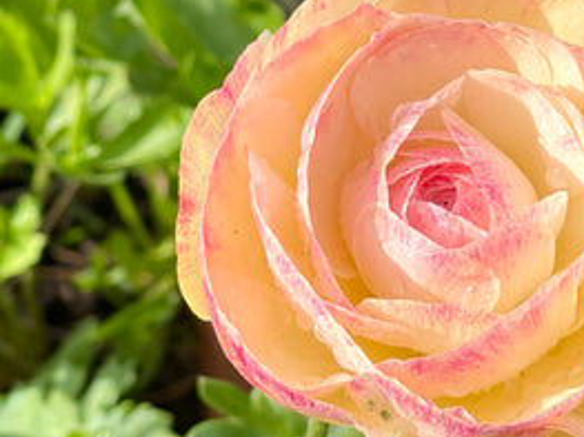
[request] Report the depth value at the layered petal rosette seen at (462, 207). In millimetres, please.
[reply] 265 mm
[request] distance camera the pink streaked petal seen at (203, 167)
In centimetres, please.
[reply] 27.2 cm
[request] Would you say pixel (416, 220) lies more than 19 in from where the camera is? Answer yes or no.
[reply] No
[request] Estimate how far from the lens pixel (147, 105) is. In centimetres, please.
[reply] 40.9 cm
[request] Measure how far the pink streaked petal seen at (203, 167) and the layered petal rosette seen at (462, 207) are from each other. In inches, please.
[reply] 1.3 in
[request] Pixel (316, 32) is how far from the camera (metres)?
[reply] 0.267 m
